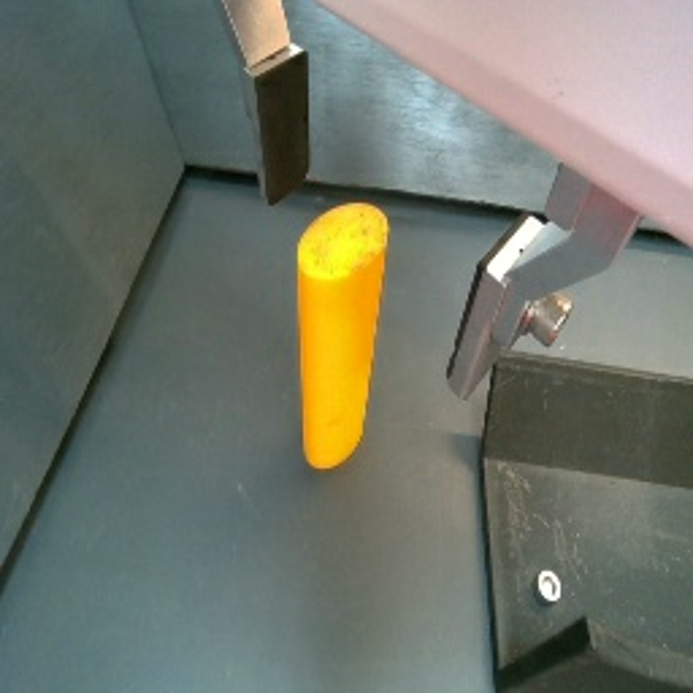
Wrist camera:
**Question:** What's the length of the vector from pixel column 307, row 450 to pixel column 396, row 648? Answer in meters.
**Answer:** 0.076

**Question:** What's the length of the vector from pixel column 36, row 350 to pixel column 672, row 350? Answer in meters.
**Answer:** 0.352

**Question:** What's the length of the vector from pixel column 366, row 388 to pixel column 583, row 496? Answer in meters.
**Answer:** 0.112

